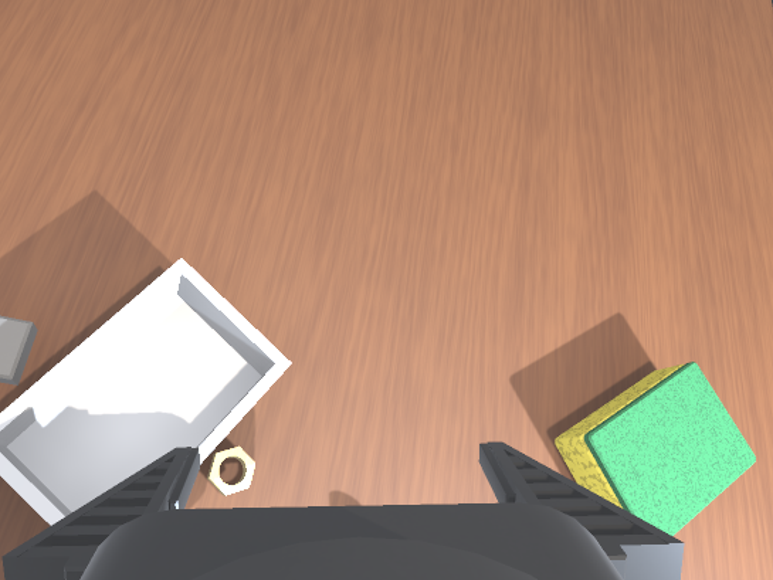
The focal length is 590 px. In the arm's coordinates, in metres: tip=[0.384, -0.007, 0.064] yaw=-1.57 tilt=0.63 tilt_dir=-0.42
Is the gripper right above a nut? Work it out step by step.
Nut: pixel (246, 471)
Spot straight below the gripper: (247, 471)
Error right in the picture ≈ 0.000 m
Error up in the picture ≈ 0.000 m
Picture right, in the arm's axes = (cos(yaw), sin(yaw)) = (cos(-1.57), sin(-1.57)) = (0.001, -1.000)
Picture up, in the arm's axes = (-sin(yaw), cos(yaw)) = (1.000, 0.001)
Move = error right × picture right + error up × picture up = 0.000 × (0.001, -1.000) + 0.000 × (1.000, 0.001) = (0.000, 0.000) m
New position = tip + move = (0.384, -0.007) + (0.000, 0.000) = (0.384, -0.007) m
Distance to move = √(0.000² + 0.000²) = 0.000 m
Lined up (within 0.02 m)? 0.000 < 0.02, so yes
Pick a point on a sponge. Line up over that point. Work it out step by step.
Sponge: pixel (658, 448)
Spot straight below the gripper: (247, 471)
Error right in the picture ≈ 0.224 m
Error up in the picture ≈ 0.010 m
Picture right, in the arm's axes = (cos(yaw), sin(yaw)) = (cos(-1.57), sin(-1.57)) = (0.001, -1.000)
Picture up, in the arm's axes = (-sin(yaw), cos(yaw)) = (1.000, 0.001)
Move = error right × picture right + error up × picture up = 0.224 × (0.001, -1.000) + 0.010 × (1.000, 0.001) = (0.010, -0.224) m
New position = tip + move = (0.384, -0.007) + (0.010, -0.224) = (0.394, -0.231) m
Distance to move = √(0.010² + (-0.224)²) = 0.224 m
Already lined up (within 0.02 m)? 0.224 ≥ 0.02, so no
